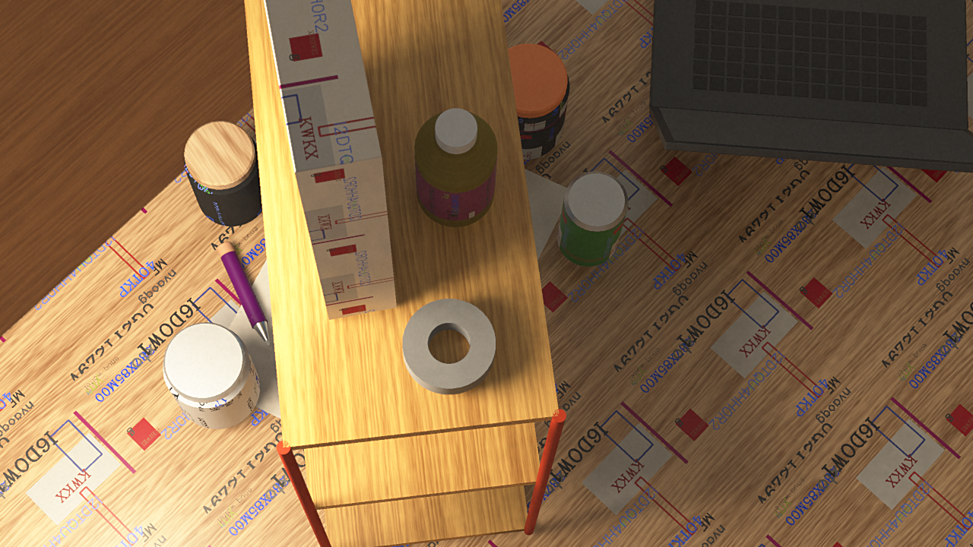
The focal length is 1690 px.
Could you estimate how far the point at (68, 385) is from the camera? (in m) Roughly is fine. Answer in JSON.
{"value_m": 1.8}
What is the distance between the camera and the jar near (539, 97)? (in m) Roughly is fine. Answer in JSON.
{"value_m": 1.8}
Depth reading at the laptop near (814, 80)? (in m) Roughly is fine. Answer in JSON.
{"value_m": 1.9}
If you measured from the camera, would the point at (378, 524) or the point at (290, 165) be closer? Answer in JSON.
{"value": "point at (290, 165)"}
